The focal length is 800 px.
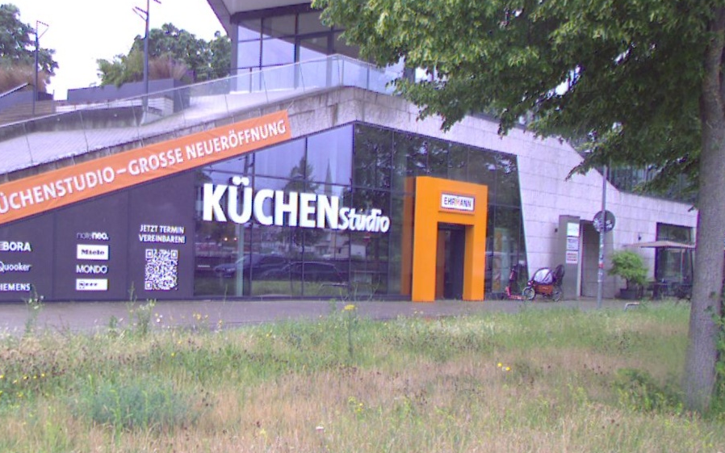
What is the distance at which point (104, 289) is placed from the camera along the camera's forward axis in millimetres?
18381

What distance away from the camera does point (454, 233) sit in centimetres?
3030

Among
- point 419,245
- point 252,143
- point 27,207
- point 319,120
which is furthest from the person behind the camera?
point 419,245

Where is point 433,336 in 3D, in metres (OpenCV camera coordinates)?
(1.00, 1.54, 11.99)

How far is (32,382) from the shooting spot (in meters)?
6.75

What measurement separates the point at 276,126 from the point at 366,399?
52.5ft

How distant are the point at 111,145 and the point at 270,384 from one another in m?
13.3

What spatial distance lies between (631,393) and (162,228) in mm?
13715

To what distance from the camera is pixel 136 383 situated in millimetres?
6094

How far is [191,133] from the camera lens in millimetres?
20357

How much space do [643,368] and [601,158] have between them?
2.53m

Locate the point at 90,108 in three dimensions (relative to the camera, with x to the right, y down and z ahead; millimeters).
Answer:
(-7726, -3282, 22147)

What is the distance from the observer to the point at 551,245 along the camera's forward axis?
3522 centimetres

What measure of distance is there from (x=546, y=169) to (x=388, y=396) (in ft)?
93.3

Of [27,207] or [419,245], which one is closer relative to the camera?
[27,207]

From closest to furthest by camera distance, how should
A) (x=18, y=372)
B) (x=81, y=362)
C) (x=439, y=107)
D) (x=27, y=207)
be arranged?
(x=18, y=372) < (x=81, y=362) < (x=439, y=107) < (x=27, y=207)

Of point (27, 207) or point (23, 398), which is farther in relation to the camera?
point (27, 207)

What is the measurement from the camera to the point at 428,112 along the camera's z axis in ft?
34.8

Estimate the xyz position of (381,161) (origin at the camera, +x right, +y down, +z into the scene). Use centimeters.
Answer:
(92, -360, 4792)

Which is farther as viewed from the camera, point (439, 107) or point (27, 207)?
point (27, 207)

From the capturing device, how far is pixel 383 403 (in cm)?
717

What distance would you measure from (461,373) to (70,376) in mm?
4481

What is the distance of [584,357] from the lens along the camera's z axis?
11470 mm
